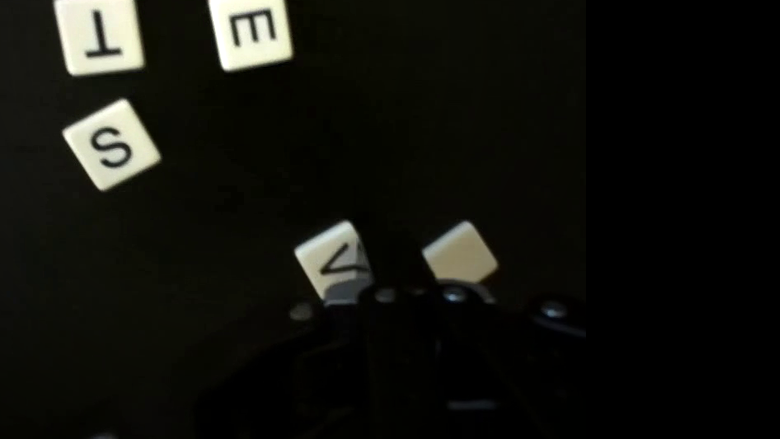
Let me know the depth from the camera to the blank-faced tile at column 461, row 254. 7.5 inches
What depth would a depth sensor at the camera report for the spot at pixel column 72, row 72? 6.0 inches
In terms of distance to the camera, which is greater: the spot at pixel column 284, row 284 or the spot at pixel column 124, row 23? The spot at pixel column 284, row 284
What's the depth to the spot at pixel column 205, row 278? 7.1 inches
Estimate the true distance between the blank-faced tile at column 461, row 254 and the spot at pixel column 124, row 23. 4.7 inches
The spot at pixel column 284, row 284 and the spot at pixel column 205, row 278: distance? 0.9 inches
